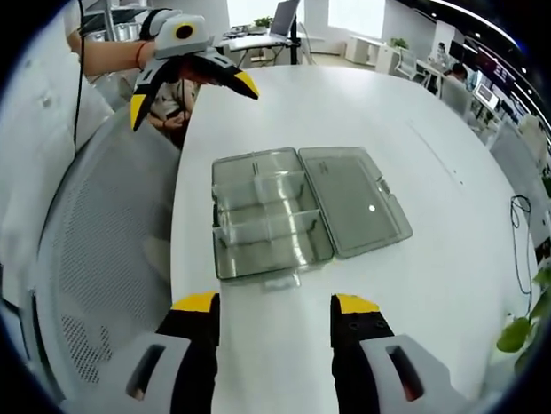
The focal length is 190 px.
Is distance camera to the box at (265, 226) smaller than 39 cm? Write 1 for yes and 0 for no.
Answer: 1
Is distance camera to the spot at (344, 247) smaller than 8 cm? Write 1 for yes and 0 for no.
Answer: 0
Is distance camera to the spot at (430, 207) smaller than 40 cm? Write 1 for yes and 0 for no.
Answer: 1
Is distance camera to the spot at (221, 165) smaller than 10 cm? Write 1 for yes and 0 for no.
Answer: 0
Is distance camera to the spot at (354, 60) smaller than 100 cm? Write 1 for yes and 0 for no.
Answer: 0
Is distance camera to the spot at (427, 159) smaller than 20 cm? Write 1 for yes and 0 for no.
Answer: 0
